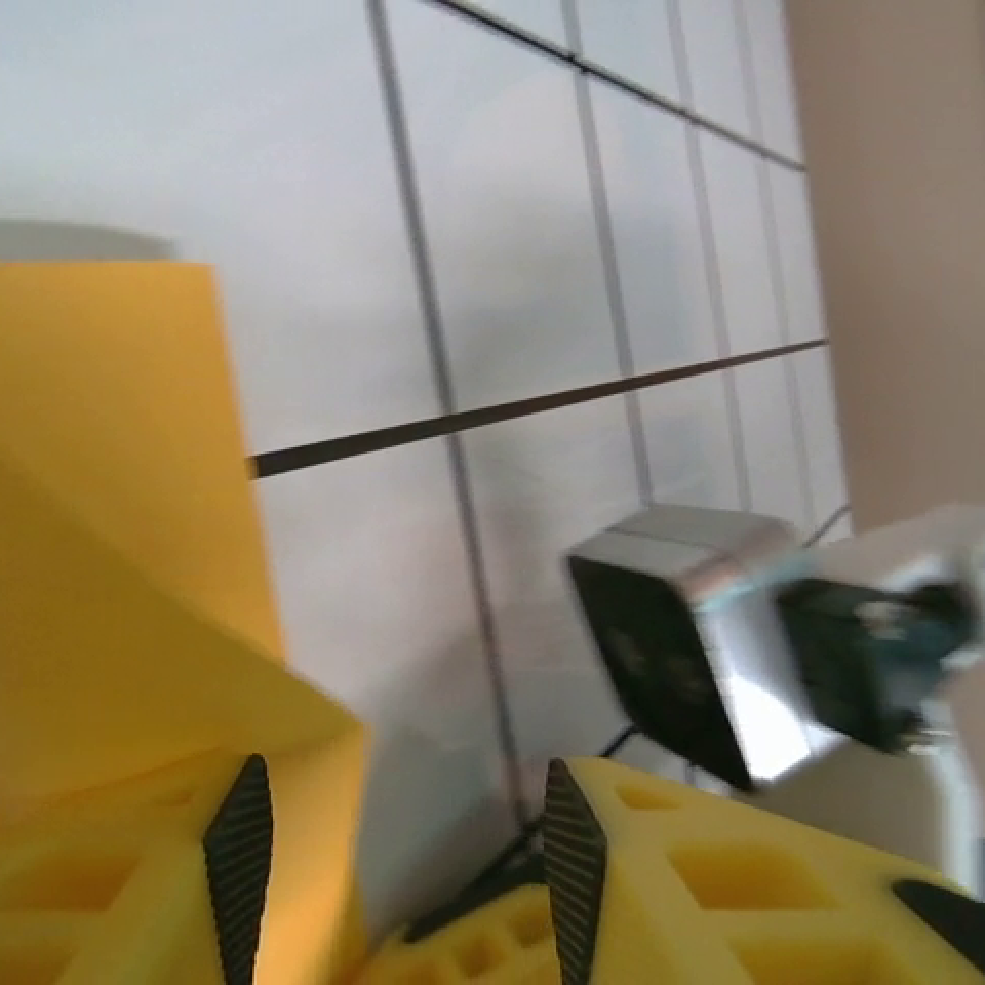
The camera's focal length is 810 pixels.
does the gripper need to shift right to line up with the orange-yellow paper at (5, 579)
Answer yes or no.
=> No
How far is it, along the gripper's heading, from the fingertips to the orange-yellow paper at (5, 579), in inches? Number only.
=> 0.5
